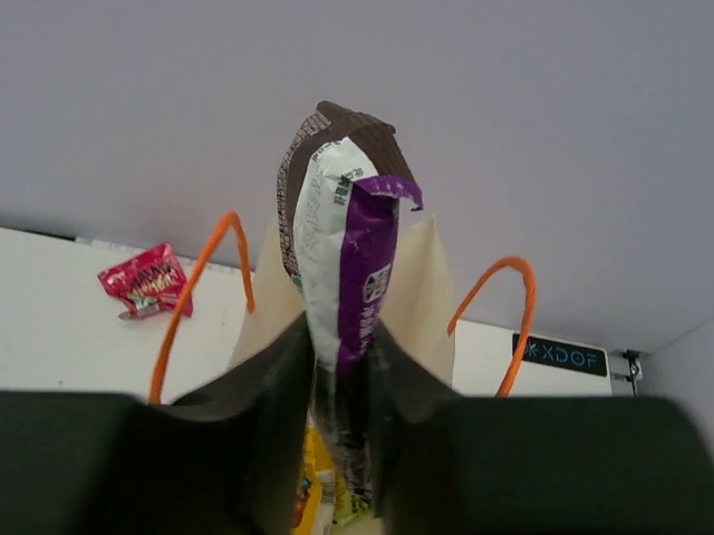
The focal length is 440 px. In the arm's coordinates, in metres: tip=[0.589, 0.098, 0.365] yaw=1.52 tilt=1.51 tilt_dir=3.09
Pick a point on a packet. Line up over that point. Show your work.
Packet: at (147, 283)
Spot straight below the gripper: (338, 322)
Error right in the picture: about -0.225 m
Error up in the picture: about 0.211 m
Picture right, in the arm's axes = (cos(yaw), sin(yaw)) = (cos(1.52), sin(1.52)) = (0.051, 0.999)
Picture up, in the arm's axes = (-sin(yaw), cos(yaw)) = (-0.999, 0.051)
Move = error right * picture right + error up * picture up = -0.225 * (0.051, 0.999) + 0.211 * (-0.999, 0.051) = (-0.222, -0.214) m
New position = tip + move = (0.589, 0.098) + (-0.222, -0.214) = (0.367, -0.116) m
Length of the move = sqrt((-0.222)^2 + (-0.214)^2) = 0.308 m
Lined up before the move (within 0.02 m)? 0.308 >= 0.02, so no
